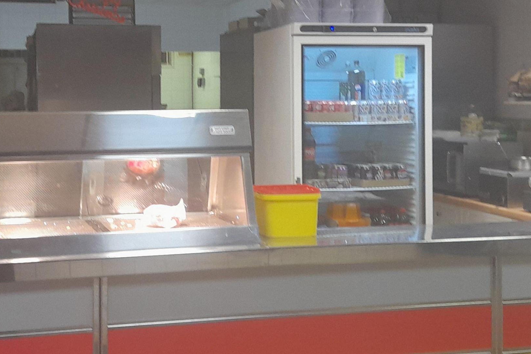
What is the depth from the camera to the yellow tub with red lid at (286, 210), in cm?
298.6
